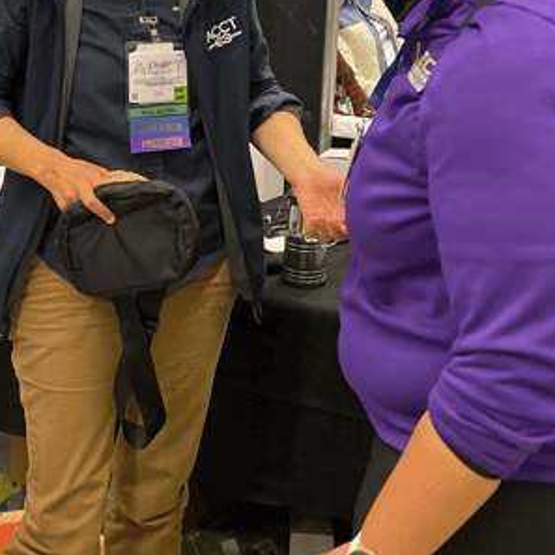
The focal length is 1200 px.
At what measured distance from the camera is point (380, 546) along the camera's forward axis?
1.07 meters

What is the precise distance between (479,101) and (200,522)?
1.91 meters

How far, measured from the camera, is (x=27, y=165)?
1.63 metres

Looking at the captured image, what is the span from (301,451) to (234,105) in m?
0.73

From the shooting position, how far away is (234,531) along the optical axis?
8.95ft

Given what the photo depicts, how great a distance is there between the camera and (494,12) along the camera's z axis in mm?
987

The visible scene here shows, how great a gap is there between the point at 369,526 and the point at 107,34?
89 cm

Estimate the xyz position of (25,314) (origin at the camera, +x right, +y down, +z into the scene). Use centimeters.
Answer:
(-37, 6, 178)

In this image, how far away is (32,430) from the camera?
1817 millimetres

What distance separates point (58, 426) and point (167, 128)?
1.53ft

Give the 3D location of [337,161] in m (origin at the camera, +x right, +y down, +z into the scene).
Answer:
(0.14, -0.27, 2.78)

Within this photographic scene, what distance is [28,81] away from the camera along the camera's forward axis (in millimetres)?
1710

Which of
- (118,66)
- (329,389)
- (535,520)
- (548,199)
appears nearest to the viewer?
(548,199)

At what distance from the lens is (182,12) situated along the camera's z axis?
1.73 m

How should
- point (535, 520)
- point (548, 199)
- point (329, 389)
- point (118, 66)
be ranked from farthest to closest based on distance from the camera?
point (329, 389) → point (118, 66) → point (535, 520) → point (548, 199)

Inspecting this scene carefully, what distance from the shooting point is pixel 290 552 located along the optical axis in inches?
97.1

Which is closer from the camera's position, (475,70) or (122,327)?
(475,70)

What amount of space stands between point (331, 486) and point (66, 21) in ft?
3.33

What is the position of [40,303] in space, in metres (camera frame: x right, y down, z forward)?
(-0.35, 0.04, 1.75)

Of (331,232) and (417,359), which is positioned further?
(331,232)

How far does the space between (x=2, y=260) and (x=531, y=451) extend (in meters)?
0.97

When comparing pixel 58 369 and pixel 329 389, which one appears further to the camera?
pixel 329 389

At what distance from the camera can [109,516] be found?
2.00m
